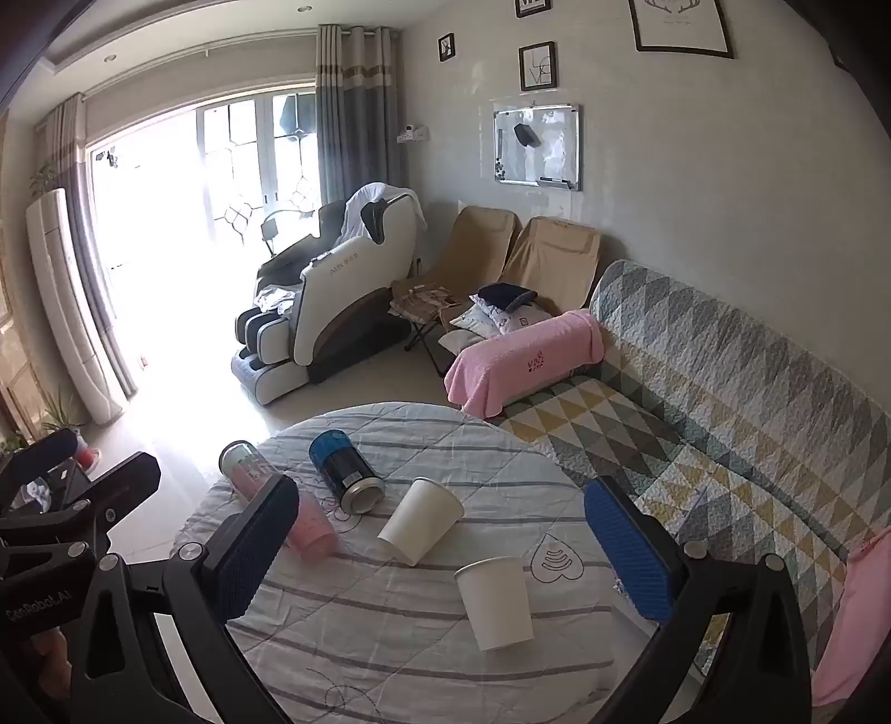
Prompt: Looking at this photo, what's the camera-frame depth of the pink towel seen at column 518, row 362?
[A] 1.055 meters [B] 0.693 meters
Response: [A]

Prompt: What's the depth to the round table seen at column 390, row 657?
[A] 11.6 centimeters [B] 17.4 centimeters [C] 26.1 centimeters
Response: [C]

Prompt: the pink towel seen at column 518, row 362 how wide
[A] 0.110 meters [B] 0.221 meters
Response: [B]

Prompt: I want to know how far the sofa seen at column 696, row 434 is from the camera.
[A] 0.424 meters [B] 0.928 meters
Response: [B]

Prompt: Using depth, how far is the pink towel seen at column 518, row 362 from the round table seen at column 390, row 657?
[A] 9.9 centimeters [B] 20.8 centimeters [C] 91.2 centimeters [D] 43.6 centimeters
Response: [C]

